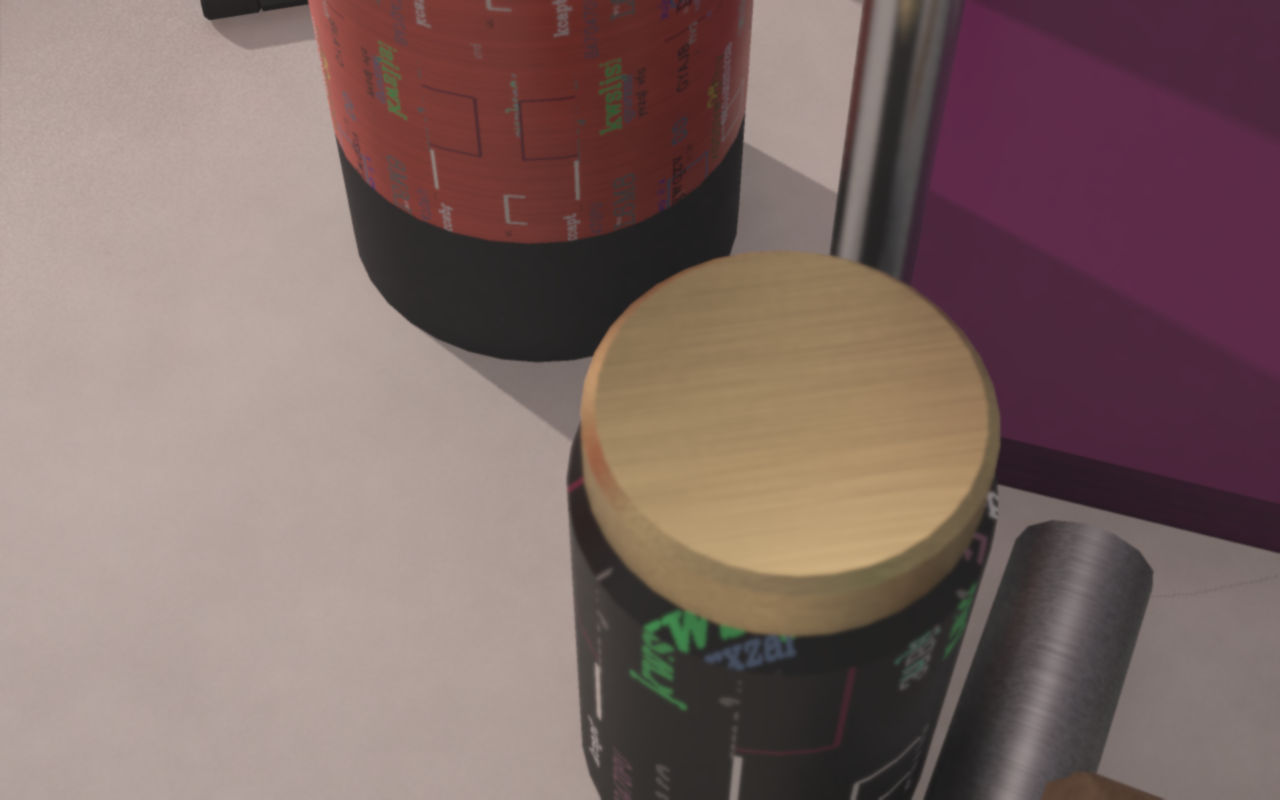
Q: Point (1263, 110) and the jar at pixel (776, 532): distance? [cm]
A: 22.6 centimetres.
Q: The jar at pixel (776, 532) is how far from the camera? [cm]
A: 24.8 centimetres.
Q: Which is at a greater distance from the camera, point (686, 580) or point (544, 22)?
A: Point (544, 22).
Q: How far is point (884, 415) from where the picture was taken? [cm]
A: 25.8 centimetres.
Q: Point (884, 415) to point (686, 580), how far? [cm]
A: 3.7 centimetres.
